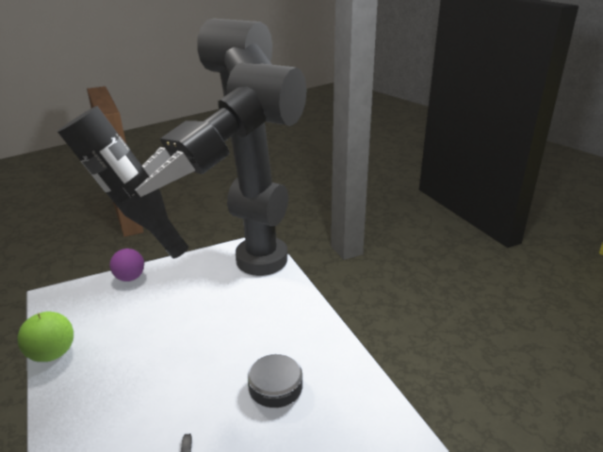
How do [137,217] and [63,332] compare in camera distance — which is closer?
[137,217]

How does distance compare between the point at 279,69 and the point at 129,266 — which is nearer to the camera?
the point at 279,69

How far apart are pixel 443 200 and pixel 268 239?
1.927m

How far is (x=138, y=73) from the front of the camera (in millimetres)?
3810

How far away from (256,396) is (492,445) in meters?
1.046

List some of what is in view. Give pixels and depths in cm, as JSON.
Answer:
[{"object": "can", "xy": [275, 380], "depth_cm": 76.5}]

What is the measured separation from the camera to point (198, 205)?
2.828 meters

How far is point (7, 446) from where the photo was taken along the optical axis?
151.9 cm

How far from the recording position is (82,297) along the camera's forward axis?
100.3 centimetres

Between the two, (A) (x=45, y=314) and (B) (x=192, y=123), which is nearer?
(B) (x=192, y=123)

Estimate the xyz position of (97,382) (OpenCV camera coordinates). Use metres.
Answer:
(-0.324, 0.249, 0.812)

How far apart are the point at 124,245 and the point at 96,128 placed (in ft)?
6.385

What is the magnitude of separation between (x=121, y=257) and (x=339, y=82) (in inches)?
50.45

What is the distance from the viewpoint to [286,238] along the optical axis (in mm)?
2516

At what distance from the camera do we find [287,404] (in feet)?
2.500

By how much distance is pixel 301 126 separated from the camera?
393.1cm

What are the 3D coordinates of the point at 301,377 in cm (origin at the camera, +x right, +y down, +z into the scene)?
(-0.1, 22.9, 77.4)

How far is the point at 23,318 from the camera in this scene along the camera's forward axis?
202.1 centimetres
